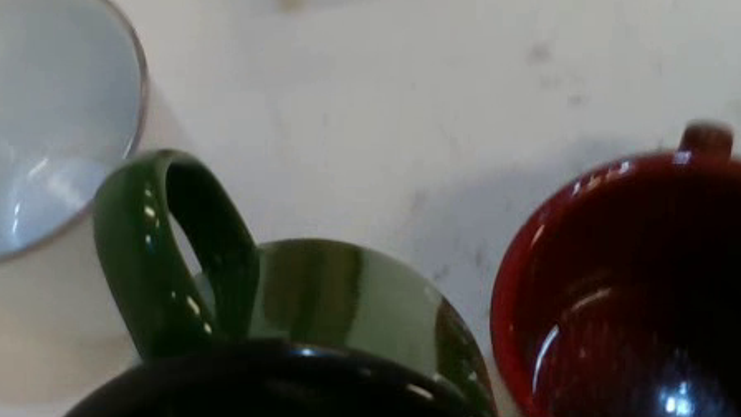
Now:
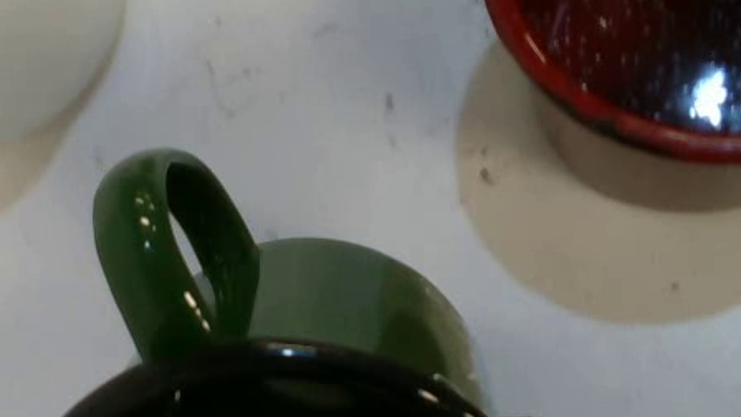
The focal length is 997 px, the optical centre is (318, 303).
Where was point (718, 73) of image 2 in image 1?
[665, 409]
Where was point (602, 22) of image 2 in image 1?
[582, 352]
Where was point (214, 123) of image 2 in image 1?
hidden
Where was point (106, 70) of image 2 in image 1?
hidden
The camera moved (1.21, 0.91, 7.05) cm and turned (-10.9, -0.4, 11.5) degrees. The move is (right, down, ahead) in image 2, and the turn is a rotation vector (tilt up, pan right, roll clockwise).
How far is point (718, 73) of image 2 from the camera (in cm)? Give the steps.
Match in image 1: (665, 409)
Lens distortion: small
With the camera's turn undone = (665, 409) rotated by (10.9, 0.4, -11.5) degrees = (670, 147)
Parallax in y = 147 - 73 = 74 px
Pixels from centre = 147 - 303 = -156 px
Depth = (focal length * move down - pixels from centre * move ahead) / parallax = (997 * 0.91 - (-156) * 7.05) / 74 = (907.27 - (-1099.8)) / 74 = 2007.07 / 74 = 27.1 cm
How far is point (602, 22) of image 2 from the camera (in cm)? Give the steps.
Match in image 1: (582, 352)
Lens distortion: small
With the camera's turn undone = (582, 352) rotated by (10.9, 0.4, -11.5) degrees = (578, 107)
Parallax in y = 107 - 22 = 85 px
Pixels from centre = 107 - 303 = -196 px
Depth = (focal length * move down - pixels from centre * move ahead) / parallax = (997 * 0.91 - (-196) * 7.05) / 85 = (907.27 - (-1381.8)) / 85 = 2289.07 / 85 = 26.9 cm
